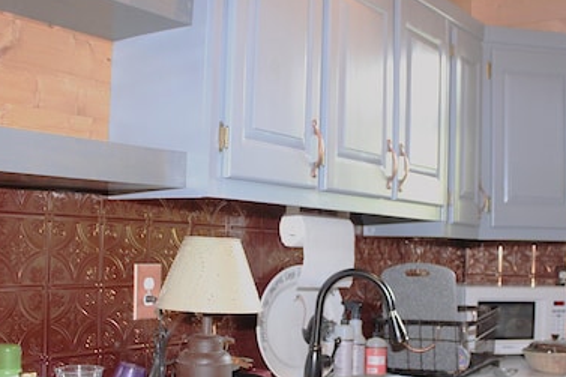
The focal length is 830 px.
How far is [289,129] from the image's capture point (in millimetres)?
2033

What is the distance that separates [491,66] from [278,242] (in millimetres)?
1202

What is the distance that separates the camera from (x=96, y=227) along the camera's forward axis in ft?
6.36

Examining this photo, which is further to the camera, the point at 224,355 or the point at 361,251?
the point at 361,251

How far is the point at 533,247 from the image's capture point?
3.58m

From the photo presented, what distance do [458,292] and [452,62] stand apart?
830 mm

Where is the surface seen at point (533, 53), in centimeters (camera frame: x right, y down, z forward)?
(98, -53, 322)

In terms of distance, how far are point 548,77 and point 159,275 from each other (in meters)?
1.89

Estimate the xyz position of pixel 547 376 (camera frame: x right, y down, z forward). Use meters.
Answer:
(0.93, 0.66, 2.85)

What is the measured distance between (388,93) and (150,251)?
870 mm

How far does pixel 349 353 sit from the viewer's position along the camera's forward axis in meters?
2.66

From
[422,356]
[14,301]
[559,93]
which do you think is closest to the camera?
[14,301]

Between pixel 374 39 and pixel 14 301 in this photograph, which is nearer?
pixel 14 301

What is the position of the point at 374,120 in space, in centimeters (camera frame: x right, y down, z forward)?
(26, -19, 239)

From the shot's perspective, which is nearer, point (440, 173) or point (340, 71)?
point (340, 71)

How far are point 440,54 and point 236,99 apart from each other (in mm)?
1149

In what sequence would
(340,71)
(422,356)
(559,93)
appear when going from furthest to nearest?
(559,93) → (422,356) → (340,71)

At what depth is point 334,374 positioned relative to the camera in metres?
2.63

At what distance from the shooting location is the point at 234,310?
6.28 ft

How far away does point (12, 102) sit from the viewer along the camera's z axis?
177 centimetres

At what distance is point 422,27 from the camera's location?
8.75 feet

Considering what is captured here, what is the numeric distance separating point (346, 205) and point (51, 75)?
854mm

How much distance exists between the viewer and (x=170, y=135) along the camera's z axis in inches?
74.1
